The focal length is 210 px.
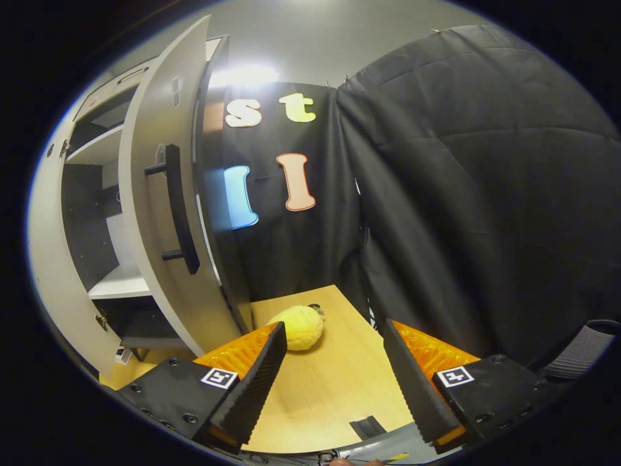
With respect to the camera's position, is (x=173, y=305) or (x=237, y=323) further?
(x=237, y=323)

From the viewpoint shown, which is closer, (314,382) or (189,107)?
(189,107)

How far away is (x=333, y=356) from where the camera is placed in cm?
50.8

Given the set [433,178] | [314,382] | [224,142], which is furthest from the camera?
[224,142]

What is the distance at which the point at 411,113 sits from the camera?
2.036 ft

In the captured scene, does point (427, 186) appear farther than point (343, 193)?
No

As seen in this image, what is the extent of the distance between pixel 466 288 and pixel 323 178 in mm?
870

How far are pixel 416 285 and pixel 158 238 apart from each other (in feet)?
2.89

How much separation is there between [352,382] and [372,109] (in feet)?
3.98

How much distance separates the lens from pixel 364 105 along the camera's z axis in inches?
33.49

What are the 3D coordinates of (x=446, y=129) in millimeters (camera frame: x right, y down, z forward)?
(452, -415, 513)

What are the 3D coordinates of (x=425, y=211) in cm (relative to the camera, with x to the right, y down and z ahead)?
(44.5, -9.9, 71.1)

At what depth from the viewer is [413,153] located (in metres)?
0.68

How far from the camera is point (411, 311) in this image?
0.84 meters

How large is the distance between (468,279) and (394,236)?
0.39 m

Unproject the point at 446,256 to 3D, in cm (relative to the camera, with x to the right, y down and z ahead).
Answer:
(51.6, 10.2, 66.7)

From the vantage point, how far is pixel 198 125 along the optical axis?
31.4 centimetres

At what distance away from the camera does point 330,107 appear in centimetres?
103.3

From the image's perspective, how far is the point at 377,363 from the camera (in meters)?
0.45

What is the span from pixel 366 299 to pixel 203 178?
110.9cm

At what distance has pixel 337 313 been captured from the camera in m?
0.74

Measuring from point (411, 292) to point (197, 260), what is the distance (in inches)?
35.26

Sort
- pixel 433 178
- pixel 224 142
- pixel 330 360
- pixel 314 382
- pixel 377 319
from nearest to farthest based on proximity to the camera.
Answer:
pixel 314 382 < pixel 330 360 < pixel 433 178 < pixel 224 142 < pixel 377 319
